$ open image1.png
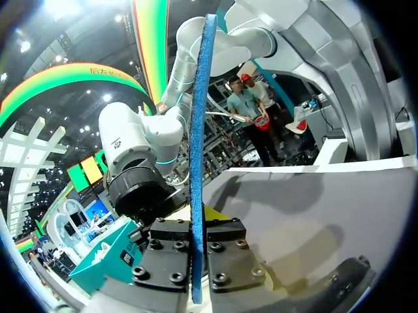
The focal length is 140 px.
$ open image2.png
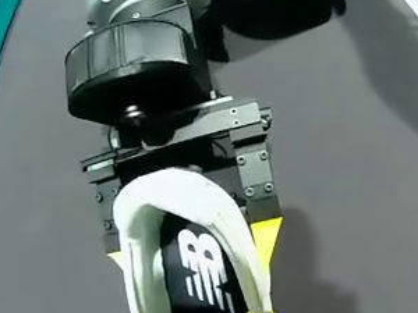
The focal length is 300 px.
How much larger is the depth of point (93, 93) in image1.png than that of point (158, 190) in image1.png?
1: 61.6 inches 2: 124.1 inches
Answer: 2
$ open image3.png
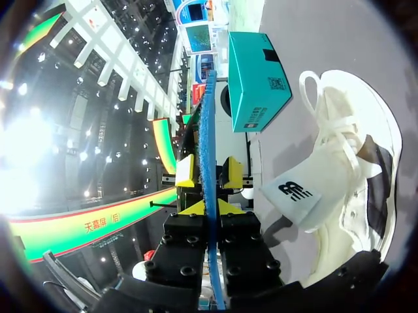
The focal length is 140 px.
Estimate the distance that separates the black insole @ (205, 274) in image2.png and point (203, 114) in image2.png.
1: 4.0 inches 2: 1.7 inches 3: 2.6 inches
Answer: 1
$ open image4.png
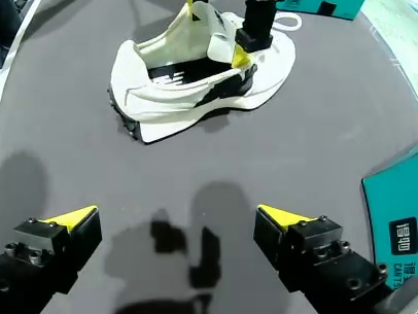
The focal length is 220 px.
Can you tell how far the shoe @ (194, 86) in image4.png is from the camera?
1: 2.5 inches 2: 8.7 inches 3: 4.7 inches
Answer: 2
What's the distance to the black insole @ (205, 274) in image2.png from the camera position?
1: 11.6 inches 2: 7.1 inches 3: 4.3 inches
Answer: 2
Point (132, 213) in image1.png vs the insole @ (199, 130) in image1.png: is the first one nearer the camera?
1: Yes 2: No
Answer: 2
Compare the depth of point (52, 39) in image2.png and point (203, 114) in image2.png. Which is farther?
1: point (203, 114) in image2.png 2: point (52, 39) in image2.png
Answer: 2
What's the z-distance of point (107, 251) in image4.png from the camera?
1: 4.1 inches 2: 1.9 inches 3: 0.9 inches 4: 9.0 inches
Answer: 4
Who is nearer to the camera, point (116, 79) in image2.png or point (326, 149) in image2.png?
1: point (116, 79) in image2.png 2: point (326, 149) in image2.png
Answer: 1
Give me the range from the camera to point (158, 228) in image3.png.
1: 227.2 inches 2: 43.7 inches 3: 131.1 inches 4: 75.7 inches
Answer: 1
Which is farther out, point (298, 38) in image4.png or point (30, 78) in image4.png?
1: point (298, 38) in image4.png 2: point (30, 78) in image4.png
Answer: 1
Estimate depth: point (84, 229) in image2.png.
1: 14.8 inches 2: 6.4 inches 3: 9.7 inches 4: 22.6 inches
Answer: 3
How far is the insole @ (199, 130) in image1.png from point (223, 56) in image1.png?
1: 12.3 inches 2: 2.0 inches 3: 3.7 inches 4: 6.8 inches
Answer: 1
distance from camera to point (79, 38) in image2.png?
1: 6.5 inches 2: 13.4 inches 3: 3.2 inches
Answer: 2
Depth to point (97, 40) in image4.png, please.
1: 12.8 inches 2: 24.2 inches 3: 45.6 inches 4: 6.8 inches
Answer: 1
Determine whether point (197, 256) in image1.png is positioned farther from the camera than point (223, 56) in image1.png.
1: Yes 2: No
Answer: 2
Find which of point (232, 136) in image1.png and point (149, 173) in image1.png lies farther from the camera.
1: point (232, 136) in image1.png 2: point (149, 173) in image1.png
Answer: 1
